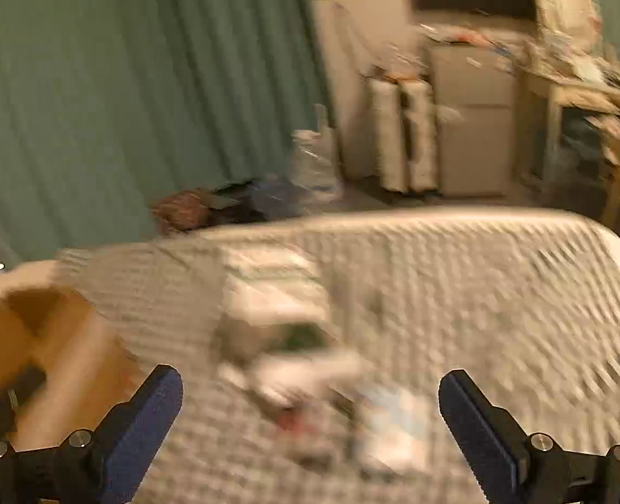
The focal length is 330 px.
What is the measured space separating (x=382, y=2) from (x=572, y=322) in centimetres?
184.7

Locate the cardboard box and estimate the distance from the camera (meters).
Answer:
(59, 346), 0.242 meters

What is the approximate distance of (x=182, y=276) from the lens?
49.1 centimetres

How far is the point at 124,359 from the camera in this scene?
1.092 feet

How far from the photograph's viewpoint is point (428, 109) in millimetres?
1401

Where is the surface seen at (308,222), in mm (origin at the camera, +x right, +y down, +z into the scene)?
(-3, -46, 521)

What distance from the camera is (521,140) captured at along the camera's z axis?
155.3cm

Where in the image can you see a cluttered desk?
[599, 92]

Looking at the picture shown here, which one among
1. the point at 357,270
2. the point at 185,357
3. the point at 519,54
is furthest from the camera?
the point at 519,54

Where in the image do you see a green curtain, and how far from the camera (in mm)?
(107,76), 1245 mm

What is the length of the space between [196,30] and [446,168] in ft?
5.558

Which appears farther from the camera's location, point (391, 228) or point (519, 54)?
point (519, 54)

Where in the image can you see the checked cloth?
(528, 324)

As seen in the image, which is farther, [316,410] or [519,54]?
[519,54]

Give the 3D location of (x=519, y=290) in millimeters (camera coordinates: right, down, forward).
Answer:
(247, 42, 334)

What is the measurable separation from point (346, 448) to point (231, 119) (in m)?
2.117

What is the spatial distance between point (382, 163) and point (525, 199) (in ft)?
2.702

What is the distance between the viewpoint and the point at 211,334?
0.396 meters

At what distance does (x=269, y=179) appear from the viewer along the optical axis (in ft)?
5.707

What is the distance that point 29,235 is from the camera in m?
0.883

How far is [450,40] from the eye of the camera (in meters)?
1.329
